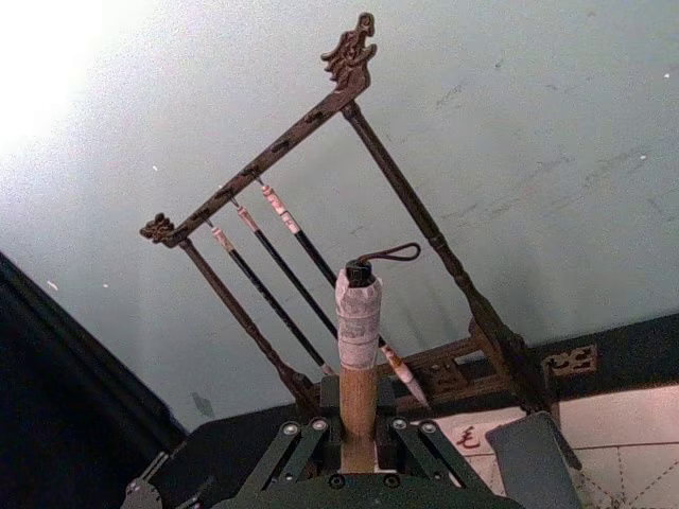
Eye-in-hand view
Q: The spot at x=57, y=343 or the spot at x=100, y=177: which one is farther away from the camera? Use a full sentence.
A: Out of the spot at x=57, y=343 and the spot at x=100, y=177, the one further from the camera is the spot at x=57, y=343.
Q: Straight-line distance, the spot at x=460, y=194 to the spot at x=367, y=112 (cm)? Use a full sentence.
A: A string stretched from the spot at x=460, y=194 to the spot at x=367, y=112 would measure 12.6 cm.
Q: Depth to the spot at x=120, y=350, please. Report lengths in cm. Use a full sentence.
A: Along the camera's viewing axis, the spot at x=120, y=350 is 95.2 cm out.
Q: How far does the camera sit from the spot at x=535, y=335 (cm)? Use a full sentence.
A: The camera sees the spot at x=535, y=335 at a depth of 47.6 cm.
